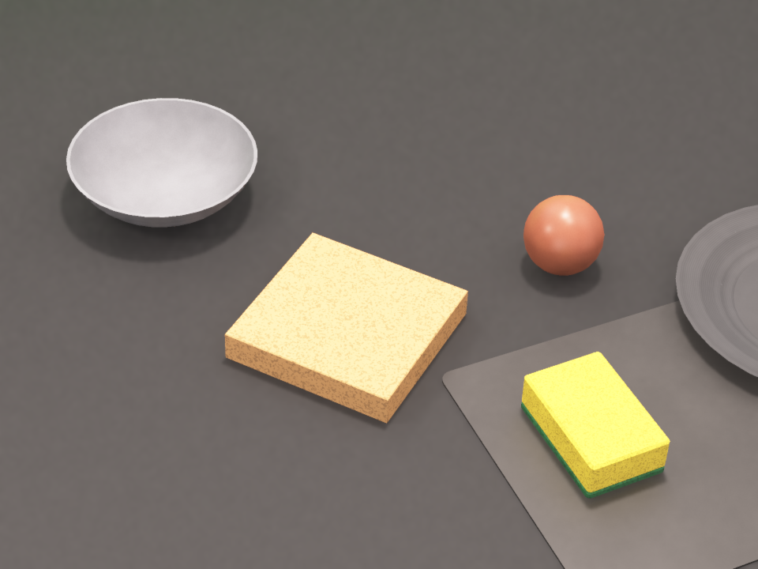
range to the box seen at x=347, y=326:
1.39 m
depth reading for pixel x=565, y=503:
1.30 m
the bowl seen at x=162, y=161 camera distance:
1.57 m
